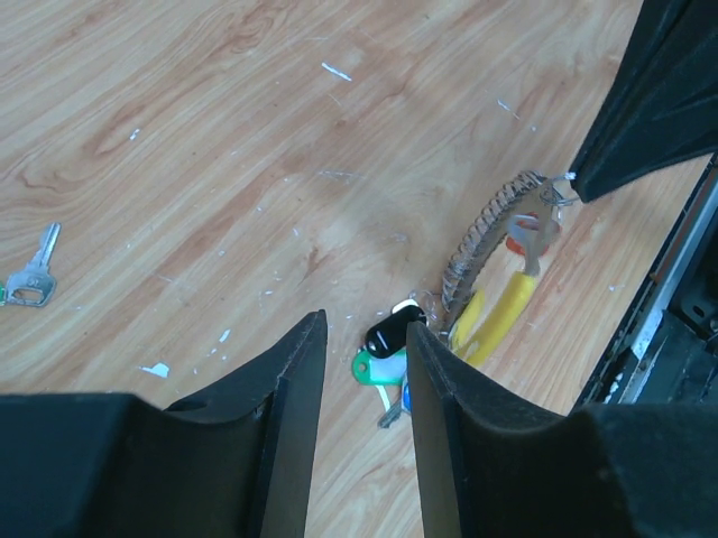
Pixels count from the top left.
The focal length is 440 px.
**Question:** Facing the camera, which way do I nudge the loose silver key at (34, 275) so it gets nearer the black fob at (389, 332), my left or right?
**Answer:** Left.

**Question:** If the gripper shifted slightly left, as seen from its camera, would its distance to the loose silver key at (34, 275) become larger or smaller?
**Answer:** Smaller.

